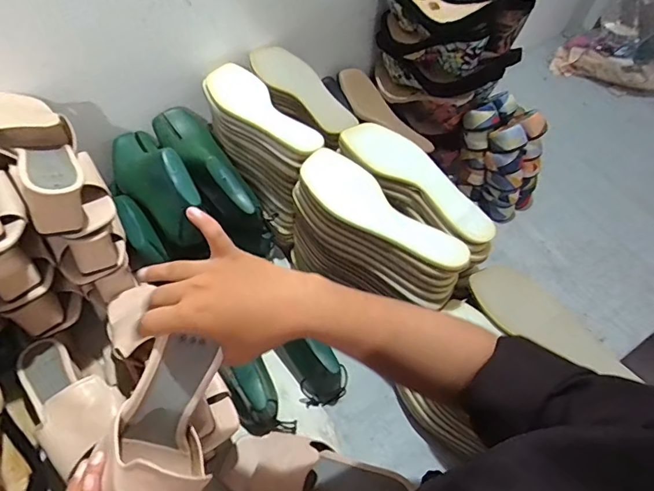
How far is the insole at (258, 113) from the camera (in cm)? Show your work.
Endpoints: (208, 74), (324, 143)
Physical span ≈ 20.1 cm
Apparent span = sqrt((324 - 208)^2 + (143 - 74)^2) = 135 px
Focal length ≈ 450 px
Distance from the camera = focal length * physical span / apparent span = 450 * 20.1 / 135 = 67.0 cm
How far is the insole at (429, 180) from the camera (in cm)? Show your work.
Endpoints: (348, 128), (496, 232)
Physical span ≈ 24.0 cm
Apparent span = sqrt((496 - 348)^2 + (232 - 128)^2) = 181 px
Distance from the camera = focal length * physical span / apparent span = 450 * 24.0 / 181 = 59.7 cm
